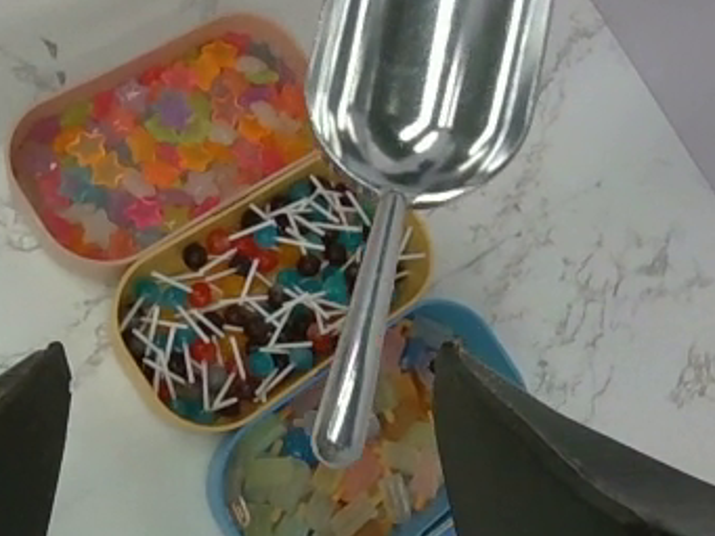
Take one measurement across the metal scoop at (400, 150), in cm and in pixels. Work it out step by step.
Physical span ≈ 4.8 cm
Endpoints: (315, 132), (497, 171)
Span in the image = sqrt((497 - 315)^2 + (171 - 132)^2) = 186 px
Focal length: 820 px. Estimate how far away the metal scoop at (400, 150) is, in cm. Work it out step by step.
Depth = focal length * physical span / span in the image = 820 * 4.8 / 186 = 21.2 cm
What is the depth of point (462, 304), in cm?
52.5
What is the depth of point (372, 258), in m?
0.197
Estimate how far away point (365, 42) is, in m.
0.214
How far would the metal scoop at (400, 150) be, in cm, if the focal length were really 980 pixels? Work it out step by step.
Depth = focal length * physical span / span in the image = 980 * 4.8 / 186 = 25.3 cm
